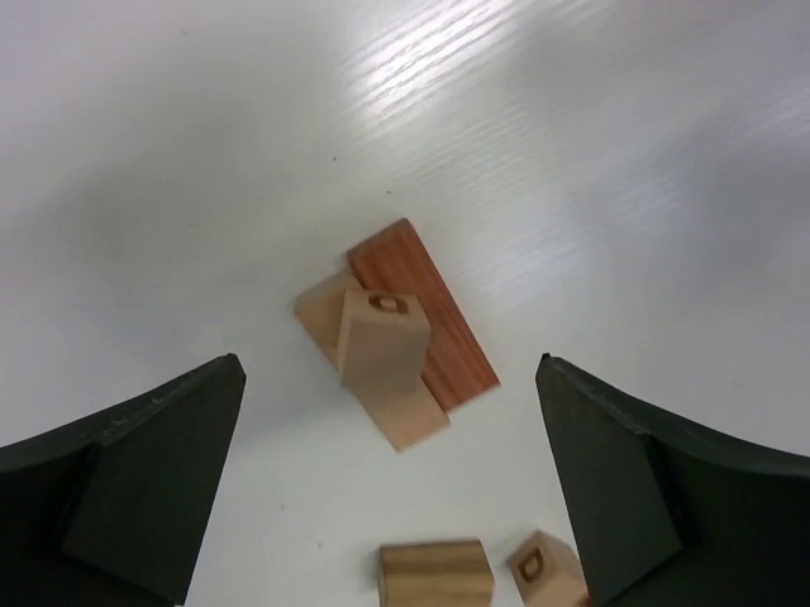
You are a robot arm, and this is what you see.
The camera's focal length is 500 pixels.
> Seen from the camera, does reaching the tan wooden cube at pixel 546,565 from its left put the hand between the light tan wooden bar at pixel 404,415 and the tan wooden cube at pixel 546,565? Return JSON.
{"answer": "yes"}
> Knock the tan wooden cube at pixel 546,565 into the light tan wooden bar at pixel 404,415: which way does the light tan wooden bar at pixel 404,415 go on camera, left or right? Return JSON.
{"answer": "left"}
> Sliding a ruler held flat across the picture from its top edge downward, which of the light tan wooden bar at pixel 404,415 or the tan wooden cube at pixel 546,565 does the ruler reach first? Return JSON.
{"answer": "the light tan wooden bar"}
